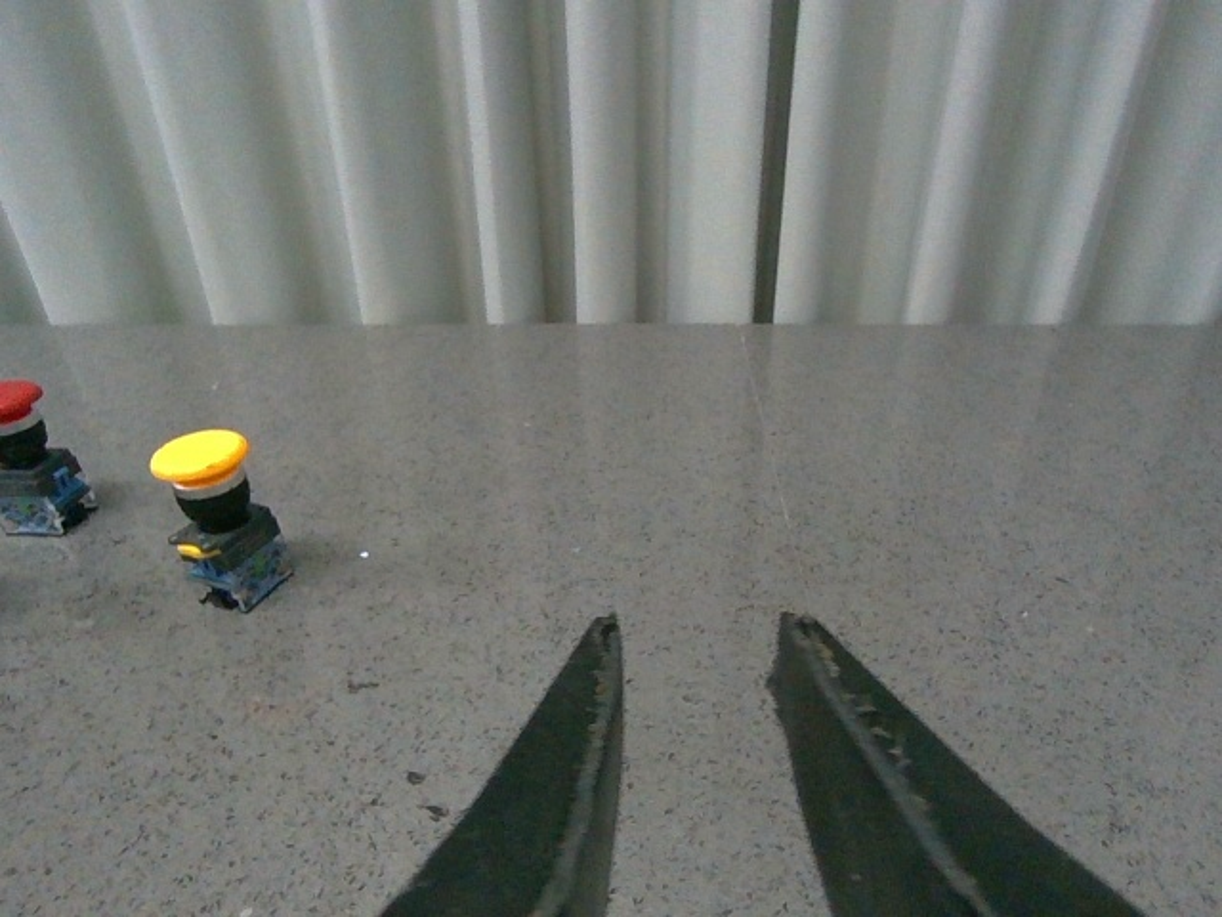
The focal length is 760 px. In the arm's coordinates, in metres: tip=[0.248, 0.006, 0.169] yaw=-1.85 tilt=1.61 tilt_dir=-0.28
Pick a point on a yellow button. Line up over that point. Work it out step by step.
Yellow button: pixel (216, 516)
Going straight down, the gripper lands: below the image
Offset right in the image ≈ -0.181 m
Offset up in the image ≈ 0.200 m
Image right, in the arm's axes = (cos(yaw), sin(yaw)) = (cos(-1.85), sin(-1.85)) = (-0.276, -0.961)
Image up, in the arm's axes = (-sin(yaw), cos(yaw)) = (0.961, -0.276)
Move = offset right × image right + offset up × image up = -0.181 × (-0.276, -0.961) + 0.200 × (0.961, -0.276) = (0.242, 0.119) m
New position = tip + move = (0.248, 0.006) + (0.242, 0.119) = (0.490, 0.125) m
Distance to move = √(0.242² + 0.119²) = 0.270 m
Lined up before moving (within 0.02 m)? 0.270 ≥ 0.02, so no
